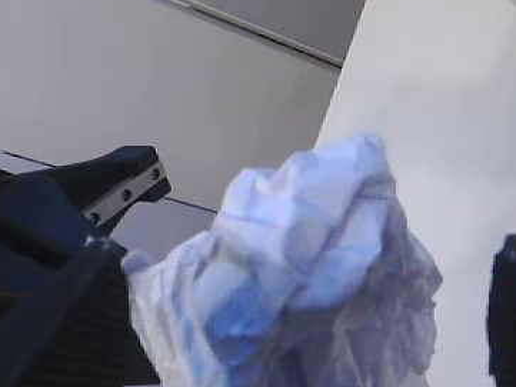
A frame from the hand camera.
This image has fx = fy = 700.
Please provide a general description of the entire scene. A crumpled, pale item resembling paper or tissue appears in the foreground, close to the camera. Dark gripper parts are visible at the left and right edges. Behind them are plain, light-coloured surfaces, with thin lines crossing the area on the left.
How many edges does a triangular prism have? Nine edges.
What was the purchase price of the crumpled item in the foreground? The price cannot be determined from the photo.
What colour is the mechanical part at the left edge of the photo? Mostly black.
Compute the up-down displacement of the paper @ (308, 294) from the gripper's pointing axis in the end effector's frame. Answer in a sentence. Go 0.3 centimeters down.
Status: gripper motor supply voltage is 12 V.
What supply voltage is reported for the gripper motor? The reported supply voltage is 12 V.
